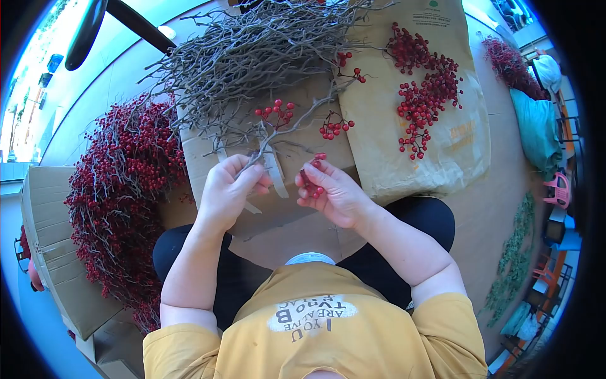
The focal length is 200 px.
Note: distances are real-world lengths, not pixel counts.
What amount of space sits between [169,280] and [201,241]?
120 mm

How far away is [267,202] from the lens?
1.731 ft

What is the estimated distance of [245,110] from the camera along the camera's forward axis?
12.78 inches

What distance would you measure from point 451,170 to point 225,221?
1.702ft

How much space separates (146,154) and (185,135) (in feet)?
1.09

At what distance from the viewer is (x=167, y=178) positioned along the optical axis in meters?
0.62

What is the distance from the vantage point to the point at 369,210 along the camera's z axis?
0.27 metres

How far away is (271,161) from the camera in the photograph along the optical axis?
35.1 centimetres

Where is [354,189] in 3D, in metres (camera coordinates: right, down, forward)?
(0.095, 0.002, 0.277)

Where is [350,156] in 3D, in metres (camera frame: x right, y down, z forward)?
(0.114, -0.060, 0.351)

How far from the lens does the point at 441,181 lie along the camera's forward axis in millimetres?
358

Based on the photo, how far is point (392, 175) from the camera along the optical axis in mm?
343

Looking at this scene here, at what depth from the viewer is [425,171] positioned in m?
0.35

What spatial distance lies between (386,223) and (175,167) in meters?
0.67

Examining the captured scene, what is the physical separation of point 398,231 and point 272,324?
0.24 meters

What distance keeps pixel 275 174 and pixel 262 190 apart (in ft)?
0.23

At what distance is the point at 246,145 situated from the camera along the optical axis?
35.1 cm

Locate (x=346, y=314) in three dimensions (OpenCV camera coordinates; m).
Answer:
(0.077, 0.171, 0.215)
